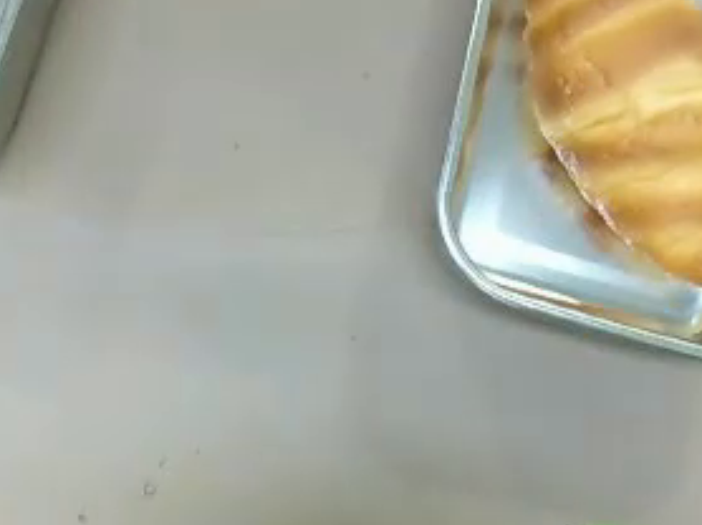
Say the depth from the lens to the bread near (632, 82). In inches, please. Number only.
11.0
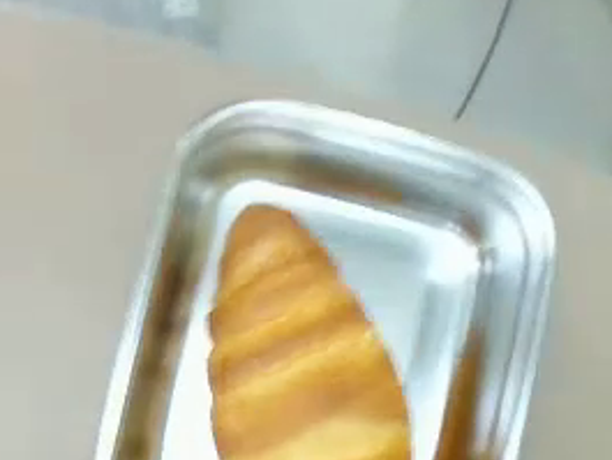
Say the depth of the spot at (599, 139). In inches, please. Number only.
51.7
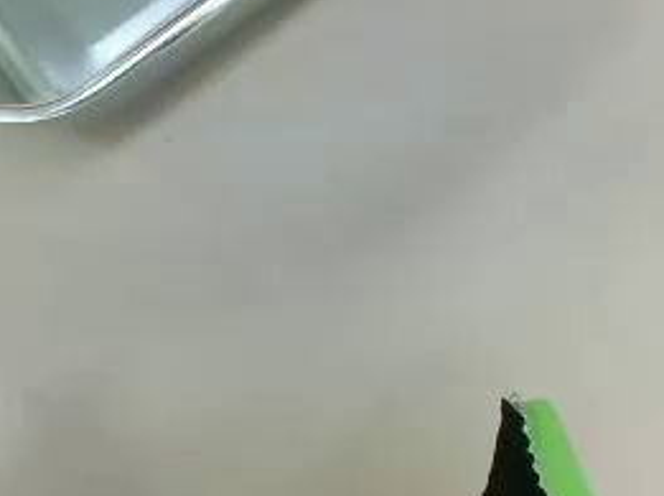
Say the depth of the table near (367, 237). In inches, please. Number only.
9.4
